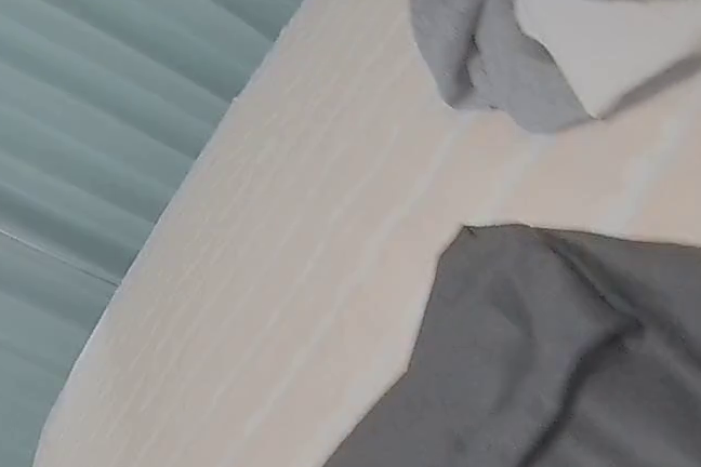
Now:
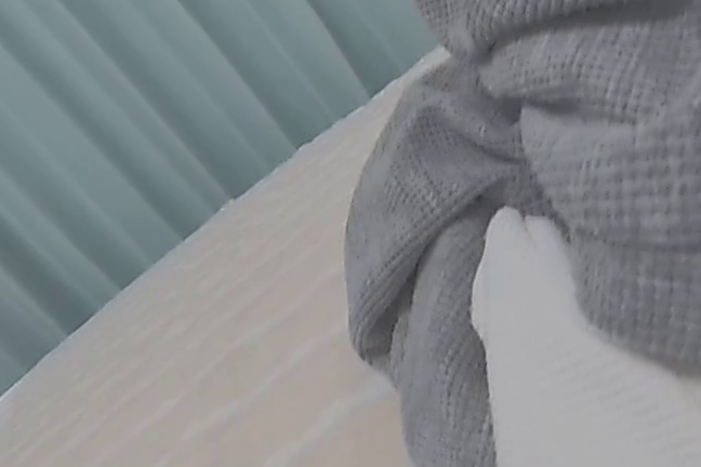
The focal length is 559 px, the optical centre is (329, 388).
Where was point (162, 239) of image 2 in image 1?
[172, 159]
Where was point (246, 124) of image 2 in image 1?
[215, 35]
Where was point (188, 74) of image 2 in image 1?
[147, 6]
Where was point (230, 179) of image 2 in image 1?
[217, 84]
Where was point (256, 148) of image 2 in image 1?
[229, 52]
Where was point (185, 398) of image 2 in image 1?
[309, 210]
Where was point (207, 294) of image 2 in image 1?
[271, 158]
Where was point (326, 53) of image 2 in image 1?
out of view
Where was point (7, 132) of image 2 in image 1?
out of view
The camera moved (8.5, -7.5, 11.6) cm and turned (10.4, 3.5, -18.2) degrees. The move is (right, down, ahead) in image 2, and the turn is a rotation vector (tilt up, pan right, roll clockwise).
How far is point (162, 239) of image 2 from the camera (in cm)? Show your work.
Same point in image 1: (172, 159)
Lens distortion: too large to triangulate
Depth by eye: about 133.4 cm
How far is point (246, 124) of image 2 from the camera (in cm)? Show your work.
Same point in image 1: (215, 35)
Lens distortion: too large to triangulate
Depth by eye: about 121.7 cm
